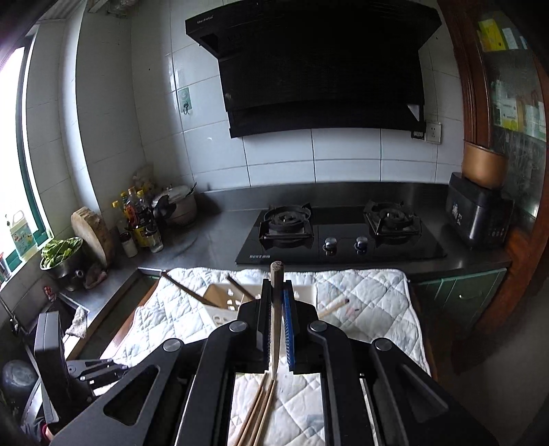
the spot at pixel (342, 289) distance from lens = 497 millimetres
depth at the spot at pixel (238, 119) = 831 millimetres
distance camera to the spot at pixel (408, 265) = 558 millimetres
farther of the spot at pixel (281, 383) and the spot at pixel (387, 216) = The spot at pixel (387, 216)
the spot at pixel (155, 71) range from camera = 782 millimetres
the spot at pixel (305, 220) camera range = 784 millimetres
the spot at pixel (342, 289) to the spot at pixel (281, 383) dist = 277 millimetres
